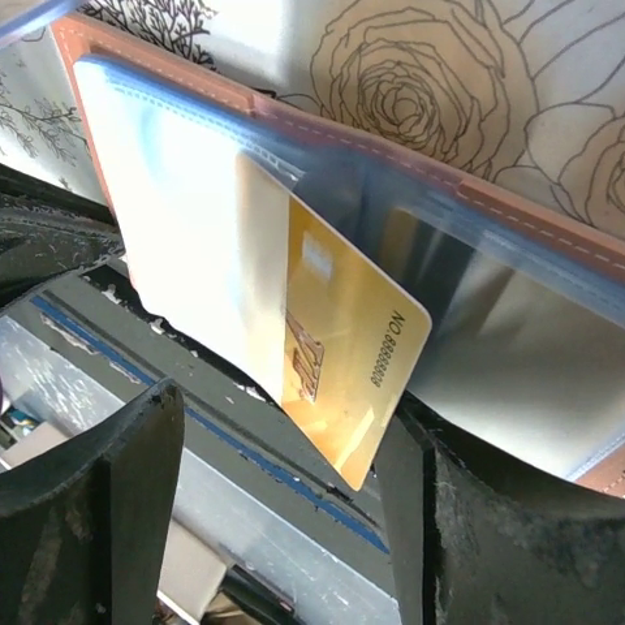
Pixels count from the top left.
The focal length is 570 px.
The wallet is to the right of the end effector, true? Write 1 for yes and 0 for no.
1
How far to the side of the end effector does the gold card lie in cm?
1.6 to the right
